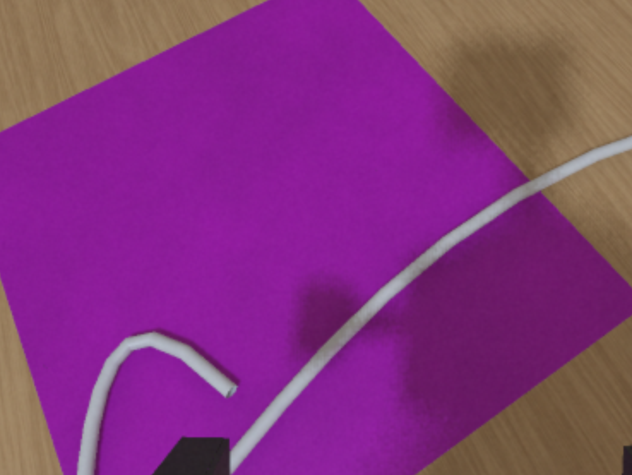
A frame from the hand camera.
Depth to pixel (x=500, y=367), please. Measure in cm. I'd estimate 24.0 cm.
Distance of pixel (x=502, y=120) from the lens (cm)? The depth is 29.0 cm.
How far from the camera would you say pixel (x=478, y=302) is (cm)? Approximately 25.3 cm.
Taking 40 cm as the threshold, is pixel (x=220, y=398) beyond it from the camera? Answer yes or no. no
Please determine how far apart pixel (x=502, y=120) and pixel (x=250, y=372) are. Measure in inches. It comes to 6.5 in.
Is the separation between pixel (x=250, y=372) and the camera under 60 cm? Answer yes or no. yes
